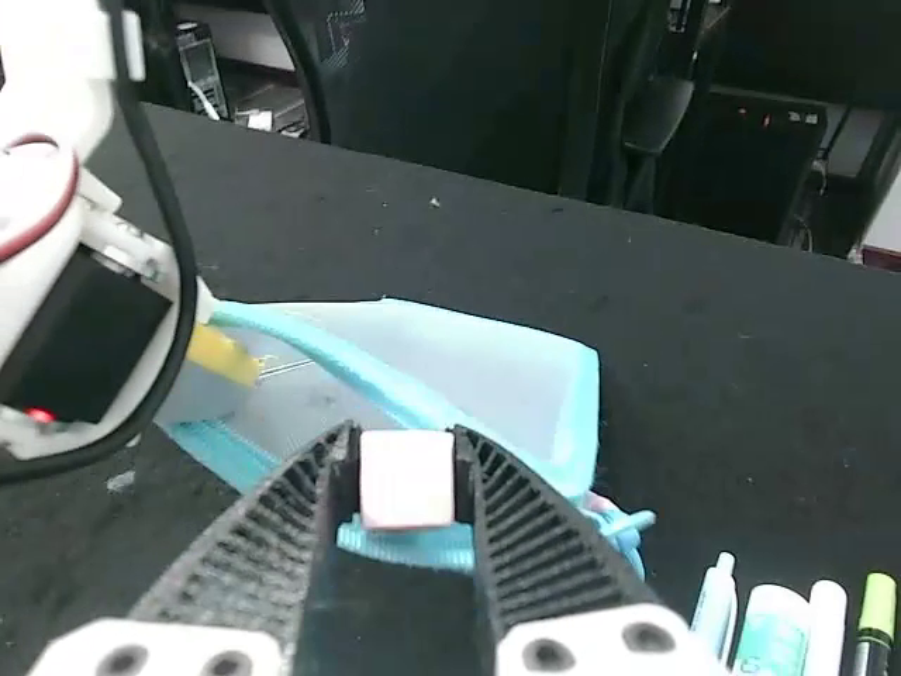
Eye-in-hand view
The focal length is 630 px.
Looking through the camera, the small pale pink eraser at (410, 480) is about 5 inches away.
